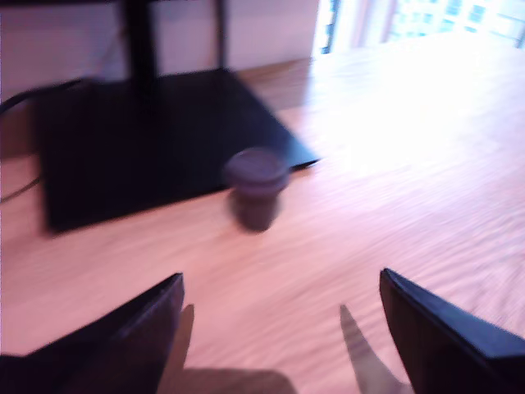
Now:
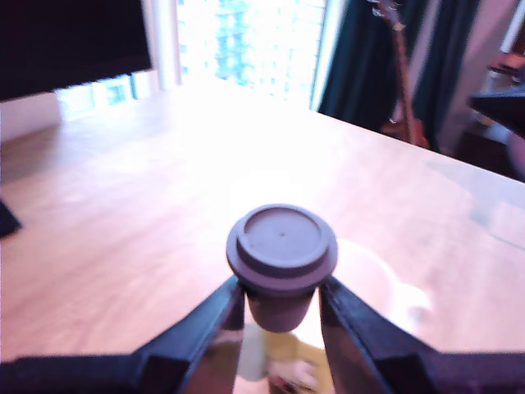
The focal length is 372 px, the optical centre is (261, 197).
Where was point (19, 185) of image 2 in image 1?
[291, 115]
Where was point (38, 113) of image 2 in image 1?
[295, 42]
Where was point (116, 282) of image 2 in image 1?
[474, 265]
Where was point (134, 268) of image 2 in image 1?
[488, 249]
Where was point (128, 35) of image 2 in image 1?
out of view
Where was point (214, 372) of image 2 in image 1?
on the gripper
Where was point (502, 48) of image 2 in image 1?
out of view
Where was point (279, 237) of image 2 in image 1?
moved
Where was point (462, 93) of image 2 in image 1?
out of view
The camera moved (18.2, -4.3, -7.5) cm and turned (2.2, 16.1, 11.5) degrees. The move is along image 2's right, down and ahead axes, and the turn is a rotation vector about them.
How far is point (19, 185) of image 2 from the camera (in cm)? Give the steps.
Match in image 1: (291, 115)
Lens distortion: small
Corrected for the turn = (291, 115) rotated by (-2.2, -16.1, -11.5) degrees = (170, 134)
Shift in x = 170 - 19 = 151 px
Pixels from centre = 170 - 261 = -91 px
Depth = (focal length * move right - pixels from centre * move ahead) / shift = (372 * 18.2 - (-91) * (-7.5)) / 151 = (6770.4 - 682.5) / 151 = 6087.9 / 151 = 40.3 cm
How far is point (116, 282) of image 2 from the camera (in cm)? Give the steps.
Match in image 1: (474, 265)
Lens distortion: small
Corrected for the turn = (474, 265) rotated by (-2.2, -16.1, -11.5) degrees = (362, 242)
Shift in x = 362 - 116 = 246 px
Pixels from centre = 362 - 261 = 101 px
Depth = (focal length * move right - pixels from centre * move ahead) / shift = (372 * 18.2 - 101 * (-7.5)) / 246 = (6770.4 - (-757.5)) / 246 = 7527.9 / 246 = 30.6 cm
